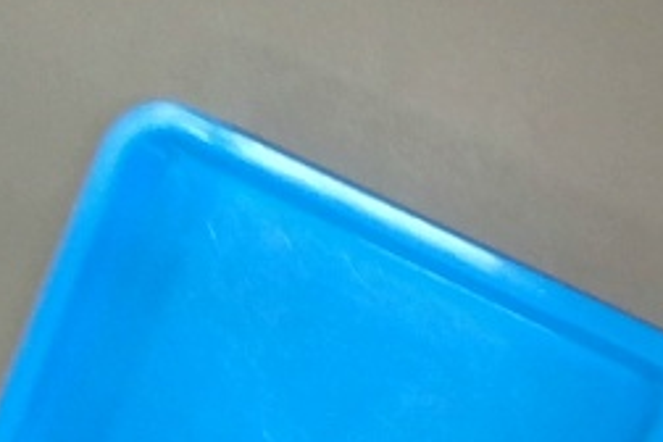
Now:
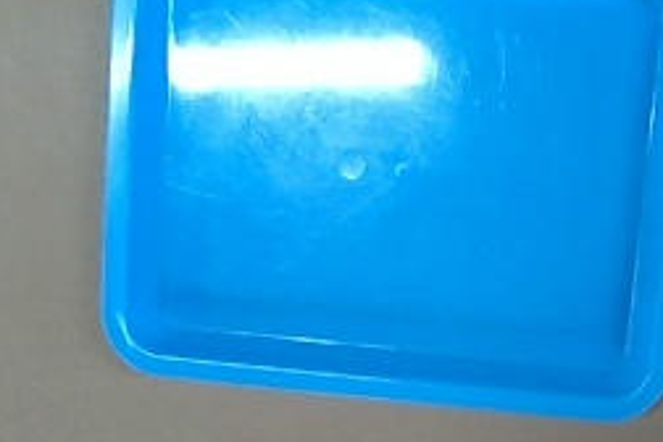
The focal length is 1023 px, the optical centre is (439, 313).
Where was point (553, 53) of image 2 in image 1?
[530, 398]
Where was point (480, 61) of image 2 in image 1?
[449, 374]
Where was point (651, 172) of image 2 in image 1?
out of view
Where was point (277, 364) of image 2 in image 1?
out of view
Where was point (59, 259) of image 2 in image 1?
out of view
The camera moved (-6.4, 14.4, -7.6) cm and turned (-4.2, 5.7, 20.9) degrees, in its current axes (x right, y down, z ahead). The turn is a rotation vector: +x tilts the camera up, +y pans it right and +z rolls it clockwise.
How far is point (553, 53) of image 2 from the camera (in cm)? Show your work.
Match in image 1: (530, 398)
Lens distortion: small
With the camera's turn undone = (530, 398) rotated by (4.2, -5.7, -20.9) degrees = (441, 305)
Shift in y = 305 − 53 = 252 px
Pixels from centre = 305 − 313 = -8 px
Depth = (focal length × move down − pixels from centre × move ahead) / shift = (1023 × 14.4 − (-8) × (-7.6)) / 252 = (14731.2 − 60.8) / 252 = 14670.4 / 252 = 58.2 cm
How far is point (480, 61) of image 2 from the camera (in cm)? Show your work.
Match in image 1: (449, 374)
Lens distortion: small
With the camera's turn undone = (449, 374) rotated by (4.2, -5.7, -20.9) degrees = (357, 311)
Shift in y = 311 − 61 = 250 px
Pixels from centre = 311 − 313 = -2 px
Depth = (focal length × move down − pixels from centre × move ahead) / shift = (1023 × 14.4 − (-2) × (-7.6)) / 250 = (14731.2 − 15.2) / 250 = 14716 / 250 = 58.9 cm
